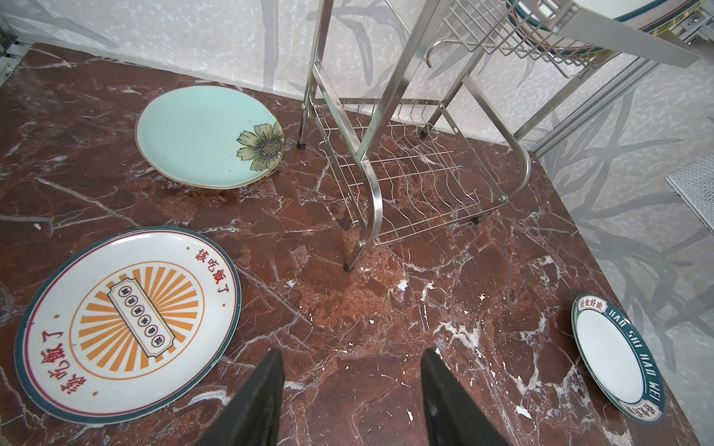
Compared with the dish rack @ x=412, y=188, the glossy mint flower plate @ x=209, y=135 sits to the left in the photo.
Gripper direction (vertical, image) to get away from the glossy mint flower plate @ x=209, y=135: down.
